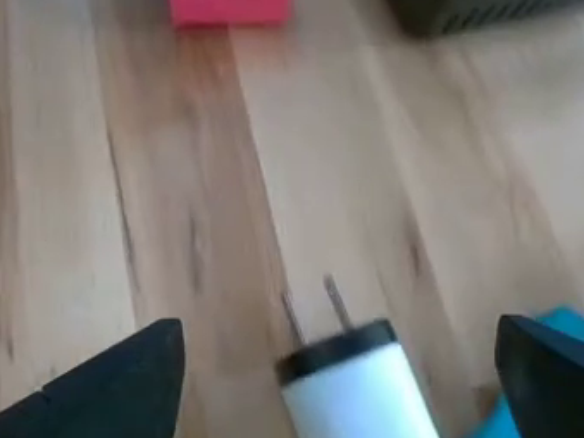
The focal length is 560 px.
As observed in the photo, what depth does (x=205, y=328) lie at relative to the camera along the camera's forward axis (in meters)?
0.154

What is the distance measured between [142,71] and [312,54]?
5.8 centimetres

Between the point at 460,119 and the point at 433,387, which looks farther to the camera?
the point at 460,119

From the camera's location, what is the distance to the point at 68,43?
0.185 meters

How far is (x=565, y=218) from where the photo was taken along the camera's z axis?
183mm

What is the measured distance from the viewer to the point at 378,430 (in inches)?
4.71

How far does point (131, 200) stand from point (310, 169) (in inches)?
2.19

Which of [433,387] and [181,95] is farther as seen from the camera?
[181,95]

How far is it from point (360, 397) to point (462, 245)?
7.2 cm

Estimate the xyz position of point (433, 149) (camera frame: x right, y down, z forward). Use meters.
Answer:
(0.047, -0.023, 0.187)

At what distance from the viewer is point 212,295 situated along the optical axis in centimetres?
15.8

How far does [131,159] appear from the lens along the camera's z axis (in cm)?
17.2

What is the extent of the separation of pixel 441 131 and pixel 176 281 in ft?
0.332

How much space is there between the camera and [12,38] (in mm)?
183

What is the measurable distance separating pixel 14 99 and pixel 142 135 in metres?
0.041

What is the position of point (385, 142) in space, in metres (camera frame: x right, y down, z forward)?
(0.031, -0.025, 0.185)

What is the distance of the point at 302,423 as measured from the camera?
127mm

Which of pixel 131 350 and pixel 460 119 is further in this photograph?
pixel 460 119

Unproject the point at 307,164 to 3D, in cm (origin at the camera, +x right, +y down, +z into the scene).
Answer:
(0.5, -1.7, 17.9)

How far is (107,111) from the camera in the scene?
0.177 m

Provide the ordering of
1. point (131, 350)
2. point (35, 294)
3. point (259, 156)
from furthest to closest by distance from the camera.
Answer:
point (259, 156)
point (35, 294)
point (131, 350)

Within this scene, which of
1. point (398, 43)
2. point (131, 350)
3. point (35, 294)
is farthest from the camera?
point (398, 43)

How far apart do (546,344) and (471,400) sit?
0.075m
